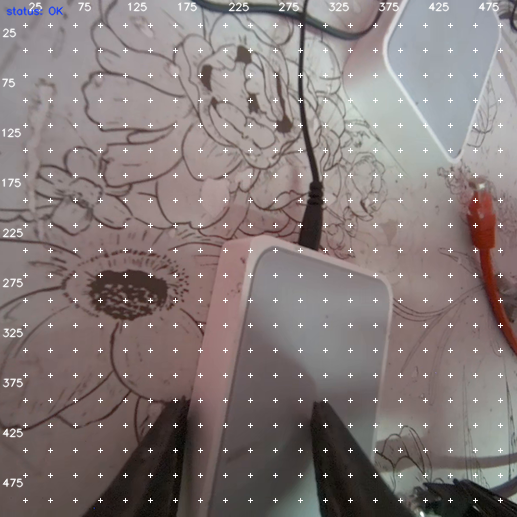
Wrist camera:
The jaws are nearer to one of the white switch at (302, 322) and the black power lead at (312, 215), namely the white switch.
